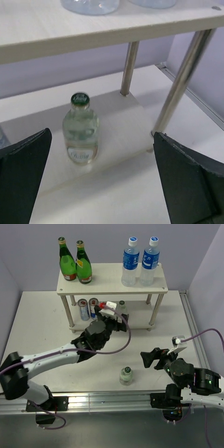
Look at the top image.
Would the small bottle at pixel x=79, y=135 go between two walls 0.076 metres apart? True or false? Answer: True.
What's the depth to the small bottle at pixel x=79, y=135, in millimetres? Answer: 299 millimetres.
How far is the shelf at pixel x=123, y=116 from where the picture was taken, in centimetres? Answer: 47.0 centimetres.
